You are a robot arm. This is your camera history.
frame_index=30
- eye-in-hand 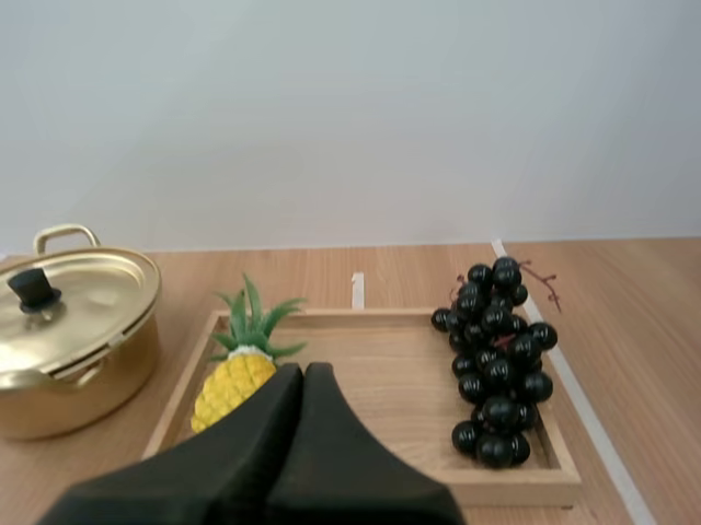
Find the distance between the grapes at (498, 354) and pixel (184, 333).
Approximately 27.6 centimeters.
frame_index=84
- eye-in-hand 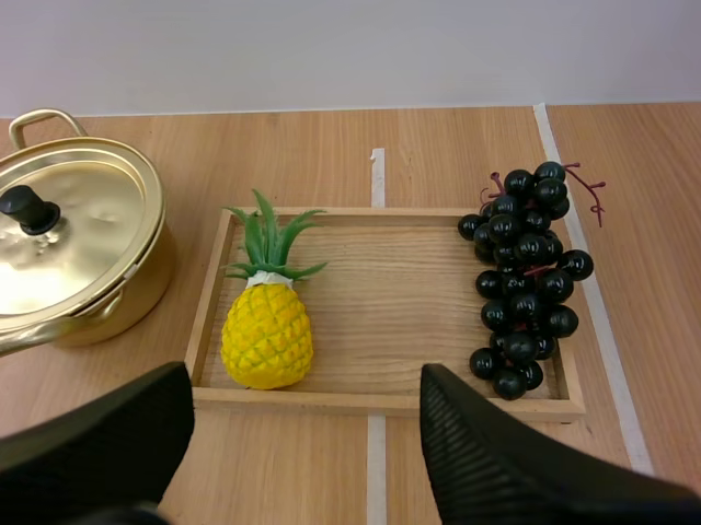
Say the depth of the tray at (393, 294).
Approximately 32.3 centimeters.
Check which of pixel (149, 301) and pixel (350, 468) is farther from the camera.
Pixel (149, 301).
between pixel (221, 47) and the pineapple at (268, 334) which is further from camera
Pixel (221, 47).
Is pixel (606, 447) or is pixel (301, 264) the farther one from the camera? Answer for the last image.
Pixel (301, 264).
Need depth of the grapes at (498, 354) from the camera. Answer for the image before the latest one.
Approximately 28.9 centimeters.
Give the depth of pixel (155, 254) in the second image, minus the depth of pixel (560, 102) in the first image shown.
-10.5 centimeters.
